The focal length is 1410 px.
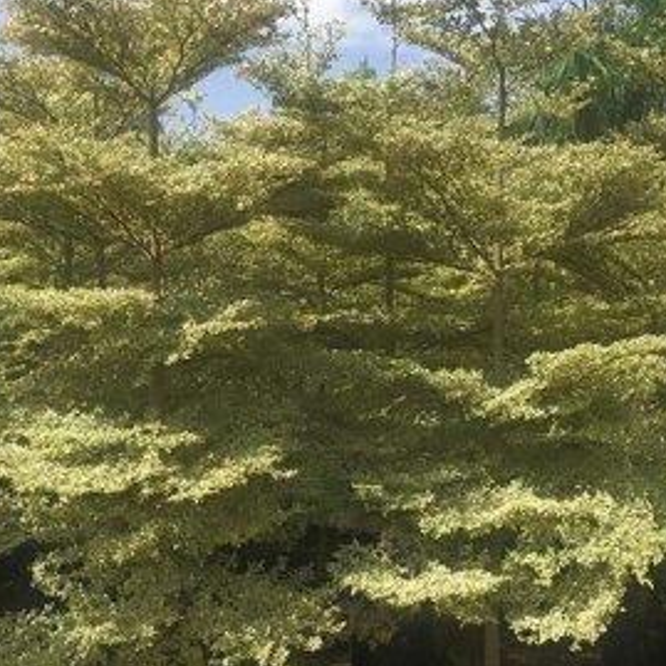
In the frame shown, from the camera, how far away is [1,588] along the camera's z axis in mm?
13390

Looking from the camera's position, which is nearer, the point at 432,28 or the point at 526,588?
the point at 526,588

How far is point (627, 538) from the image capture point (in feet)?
26.2

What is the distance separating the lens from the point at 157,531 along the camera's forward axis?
8.07m

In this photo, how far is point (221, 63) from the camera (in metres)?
9.53

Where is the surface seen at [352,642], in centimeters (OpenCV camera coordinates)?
(14, 232, 1073)

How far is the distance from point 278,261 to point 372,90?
1.47m

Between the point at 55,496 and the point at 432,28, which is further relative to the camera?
the point at 432,28

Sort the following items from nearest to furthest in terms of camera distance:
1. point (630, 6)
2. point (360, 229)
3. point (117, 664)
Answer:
point (117, 664)
point (360, 229)
point (630, 6)

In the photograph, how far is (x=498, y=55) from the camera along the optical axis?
10.1m

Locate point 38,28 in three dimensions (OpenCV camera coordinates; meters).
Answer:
(-1.98, -2.05, 9.25)

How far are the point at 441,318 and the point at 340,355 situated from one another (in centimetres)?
143

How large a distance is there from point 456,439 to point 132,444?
7.34 ft

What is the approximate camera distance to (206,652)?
28.6 feet

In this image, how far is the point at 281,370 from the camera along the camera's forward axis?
9338mm

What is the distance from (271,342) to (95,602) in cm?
210

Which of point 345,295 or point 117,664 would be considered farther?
point 345,295

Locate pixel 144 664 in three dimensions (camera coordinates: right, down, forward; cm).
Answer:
(-109, 191, 813)

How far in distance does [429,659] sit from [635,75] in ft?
21.6

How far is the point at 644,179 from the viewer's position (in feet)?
30.1

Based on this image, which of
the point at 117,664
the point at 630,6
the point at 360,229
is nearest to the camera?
the point at 117,664

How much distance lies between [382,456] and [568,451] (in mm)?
1189

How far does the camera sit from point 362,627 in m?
8.53
